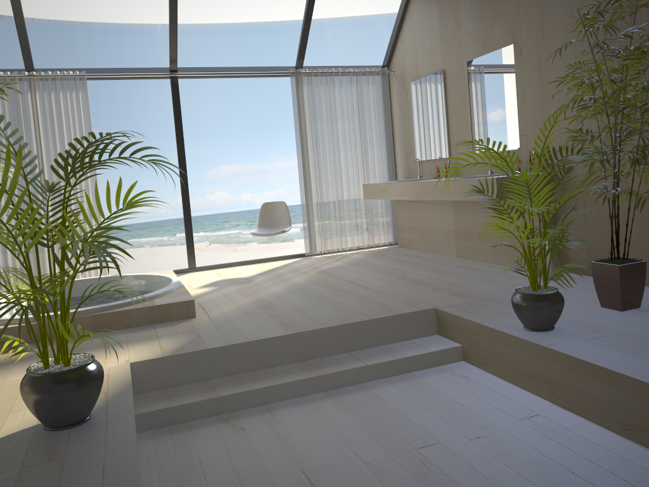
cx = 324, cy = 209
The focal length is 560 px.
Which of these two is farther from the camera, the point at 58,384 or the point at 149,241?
the point at 149,241

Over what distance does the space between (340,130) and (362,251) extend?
1.40 metres

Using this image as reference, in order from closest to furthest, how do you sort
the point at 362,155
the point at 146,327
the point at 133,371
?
the point at 133,371 < the point at 146,327 < the point at 362,155

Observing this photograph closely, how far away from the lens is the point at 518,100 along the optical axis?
4627 millimetres

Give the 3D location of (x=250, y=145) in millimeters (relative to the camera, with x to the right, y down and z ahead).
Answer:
(-2147, -1869, 16316)

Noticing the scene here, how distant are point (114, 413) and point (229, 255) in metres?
14.2

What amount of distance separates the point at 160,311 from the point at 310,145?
9.97ft

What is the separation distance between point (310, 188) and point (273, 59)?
10.9m

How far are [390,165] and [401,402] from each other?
415 centimetres

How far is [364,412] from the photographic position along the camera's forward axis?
270 cm

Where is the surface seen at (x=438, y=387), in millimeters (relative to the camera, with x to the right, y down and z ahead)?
(597, 928, 2928)

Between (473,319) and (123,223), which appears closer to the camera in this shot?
(473,319)

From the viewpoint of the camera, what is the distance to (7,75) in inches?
205

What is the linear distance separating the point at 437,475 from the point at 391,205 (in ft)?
15.3

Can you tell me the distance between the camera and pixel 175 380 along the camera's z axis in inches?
118

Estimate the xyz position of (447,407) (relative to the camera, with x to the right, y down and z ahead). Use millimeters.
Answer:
(585, 942, 2677)

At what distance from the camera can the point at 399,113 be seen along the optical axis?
653cm

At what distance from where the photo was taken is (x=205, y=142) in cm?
1605

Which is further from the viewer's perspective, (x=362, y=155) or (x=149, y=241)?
(x=149, y=241)

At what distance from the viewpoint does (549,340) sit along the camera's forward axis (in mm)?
2722

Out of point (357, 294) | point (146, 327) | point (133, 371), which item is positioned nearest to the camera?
point (133, 371)

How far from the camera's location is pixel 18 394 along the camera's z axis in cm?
257

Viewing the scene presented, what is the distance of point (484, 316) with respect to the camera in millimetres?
3243
